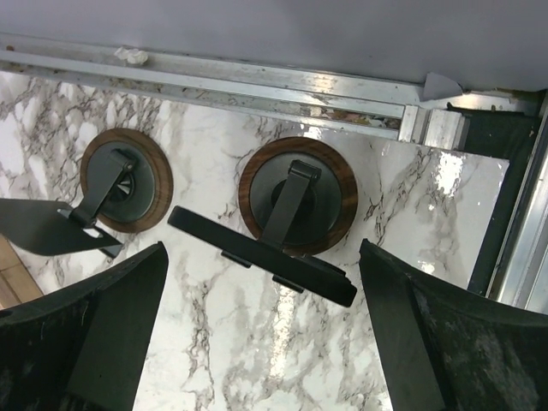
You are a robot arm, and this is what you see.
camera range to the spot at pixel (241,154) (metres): 0.272
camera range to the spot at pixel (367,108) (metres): 0.261
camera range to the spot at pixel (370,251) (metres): 0.132
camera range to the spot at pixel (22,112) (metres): 0.319
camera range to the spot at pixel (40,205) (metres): 0.263
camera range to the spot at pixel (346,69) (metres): 0.268
